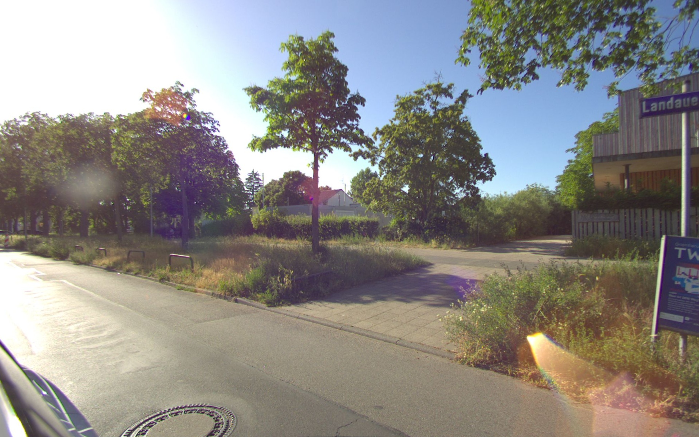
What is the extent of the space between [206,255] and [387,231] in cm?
980

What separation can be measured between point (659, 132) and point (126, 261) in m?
23.9

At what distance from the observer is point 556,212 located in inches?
1072

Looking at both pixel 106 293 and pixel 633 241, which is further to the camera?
pixel 633 241

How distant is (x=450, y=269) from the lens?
1028cm

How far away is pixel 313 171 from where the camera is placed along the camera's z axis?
402 inches

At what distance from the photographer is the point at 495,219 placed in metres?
17.3

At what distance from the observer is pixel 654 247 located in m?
10.8

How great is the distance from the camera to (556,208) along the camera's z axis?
90.5 feet

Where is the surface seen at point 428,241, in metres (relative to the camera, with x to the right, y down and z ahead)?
(4.11, 1.17, 17.68)

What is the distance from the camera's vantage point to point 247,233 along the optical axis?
91.9 ft

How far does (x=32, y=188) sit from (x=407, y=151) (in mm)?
33694

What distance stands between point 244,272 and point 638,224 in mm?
13171

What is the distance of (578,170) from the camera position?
151 ft

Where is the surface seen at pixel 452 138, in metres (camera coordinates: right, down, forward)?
(4.93, -3.48, 16.56)

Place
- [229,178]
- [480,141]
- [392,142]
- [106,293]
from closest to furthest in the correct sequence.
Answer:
1. [106,293]
2. [392,142]
3. [480,141]
4. [229,178]

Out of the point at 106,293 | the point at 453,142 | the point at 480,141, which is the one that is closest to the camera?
the point at 106,293

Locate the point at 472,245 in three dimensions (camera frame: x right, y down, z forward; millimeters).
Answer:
(5715, 1209, 16229)

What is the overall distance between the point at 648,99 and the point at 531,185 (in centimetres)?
2952

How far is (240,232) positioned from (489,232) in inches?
748

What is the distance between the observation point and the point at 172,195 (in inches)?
1387

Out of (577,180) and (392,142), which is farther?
(577,180)
